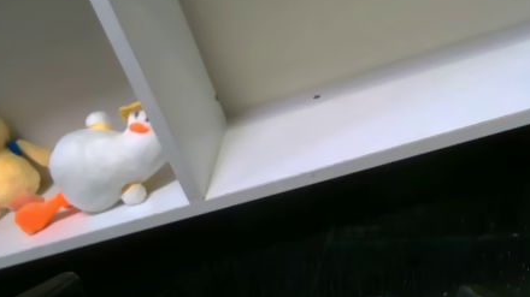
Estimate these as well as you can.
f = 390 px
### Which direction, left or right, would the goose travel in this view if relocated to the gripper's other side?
Right.

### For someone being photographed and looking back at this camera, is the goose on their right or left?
Right.

